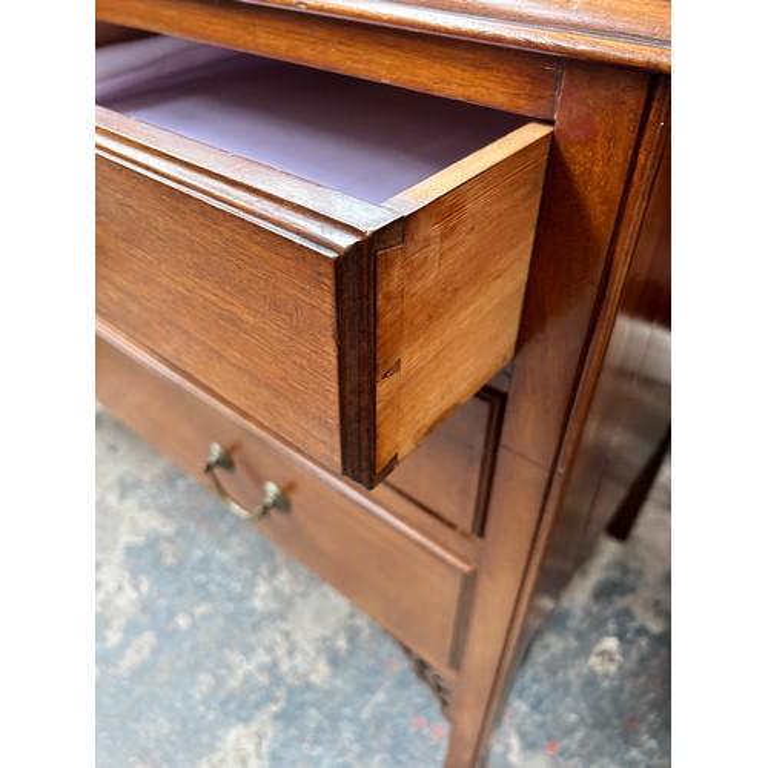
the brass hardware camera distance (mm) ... 799
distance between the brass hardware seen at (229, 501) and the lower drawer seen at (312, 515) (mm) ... 64
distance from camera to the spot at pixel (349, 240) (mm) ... 496
